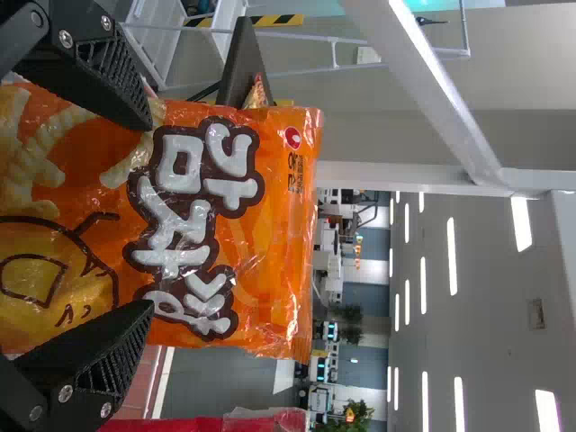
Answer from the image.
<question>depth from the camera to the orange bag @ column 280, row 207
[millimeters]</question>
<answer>209 mm.</answer>
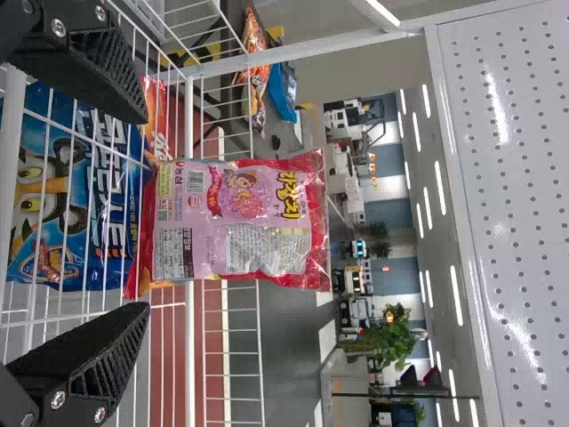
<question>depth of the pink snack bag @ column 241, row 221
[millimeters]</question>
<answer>381 mm.</answer>
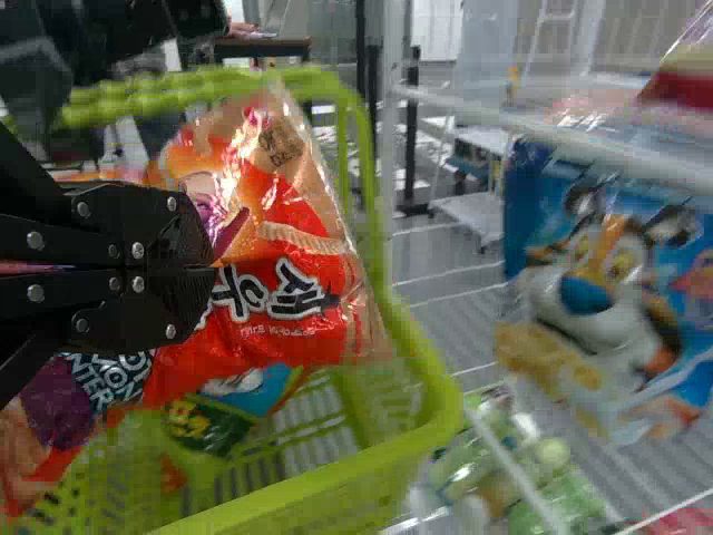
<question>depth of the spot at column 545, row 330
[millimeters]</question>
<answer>425 mm.</answer>
